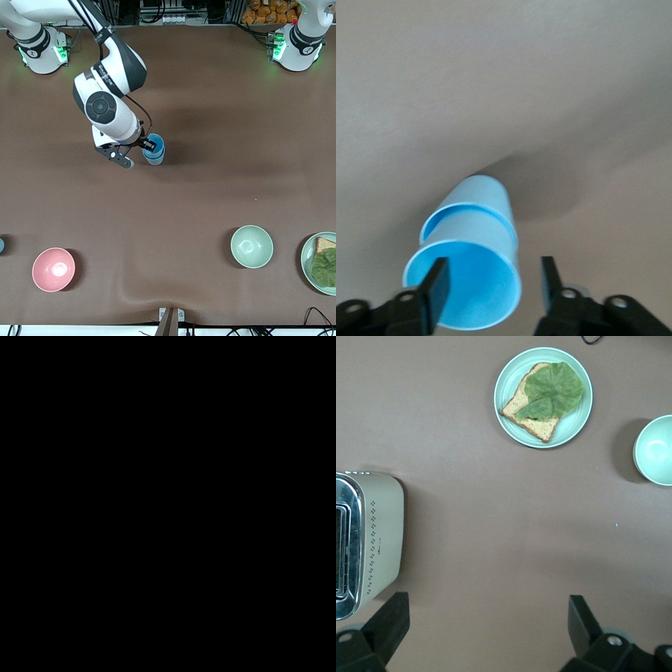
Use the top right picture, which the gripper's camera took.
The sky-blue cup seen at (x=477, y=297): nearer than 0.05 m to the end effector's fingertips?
yes
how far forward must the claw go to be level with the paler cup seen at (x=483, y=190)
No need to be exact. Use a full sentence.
To be level with the paler cup seen at (x=483, y=190), the gripper must still advance 7 cm.
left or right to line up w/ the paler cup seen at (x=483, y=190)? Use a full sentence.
The lateral correction needed for the paler cup seen at (x=483, y=190) is to the left.
